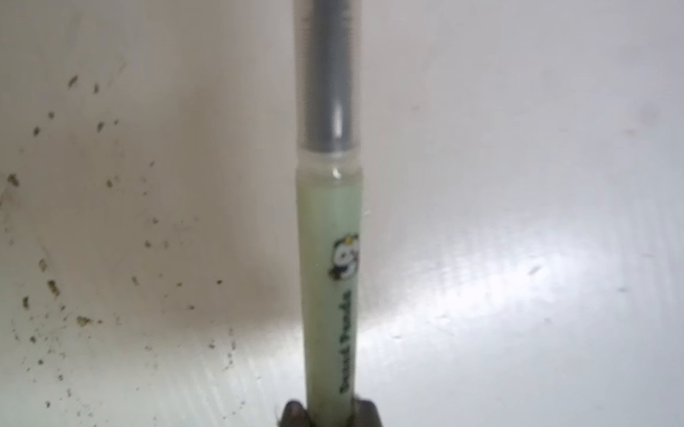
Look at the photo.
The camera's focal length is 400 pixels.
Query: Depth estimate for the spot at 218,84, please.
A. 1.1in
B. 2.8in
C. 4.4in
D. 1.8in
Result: C
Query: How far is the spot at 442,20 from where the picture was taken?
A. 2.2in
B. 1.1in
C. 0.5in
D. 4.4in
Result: D
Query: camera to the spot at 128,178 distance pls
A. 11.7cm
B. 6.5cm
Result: A
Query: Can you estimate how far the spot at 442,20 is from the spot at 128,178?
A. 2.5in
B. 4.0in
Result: B
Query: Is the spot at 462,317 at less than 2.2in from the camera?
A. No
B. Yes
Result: A
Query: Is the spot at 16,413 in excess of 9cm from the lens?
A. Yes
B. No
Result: A
